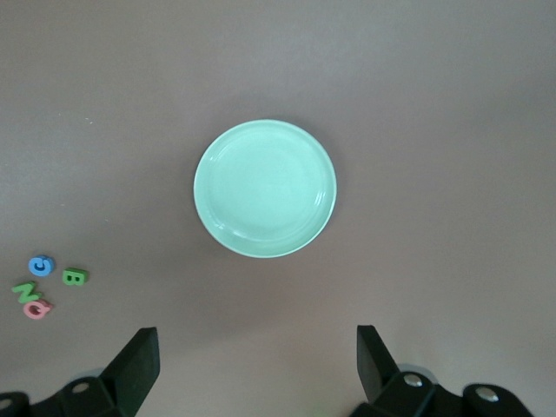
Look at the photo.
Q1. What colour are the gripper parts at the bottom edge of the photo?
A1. Black

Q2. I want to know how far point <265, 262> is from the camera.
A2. 52.7 cm

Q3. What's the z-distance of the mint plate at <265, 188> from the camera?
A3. 48.9 cm

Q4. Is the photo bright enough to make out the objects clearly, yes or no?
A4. Yes

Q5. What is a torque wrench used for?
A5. Tightening bolts to a set torque

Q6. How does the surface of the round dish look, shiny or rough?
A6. Smooth and shiny

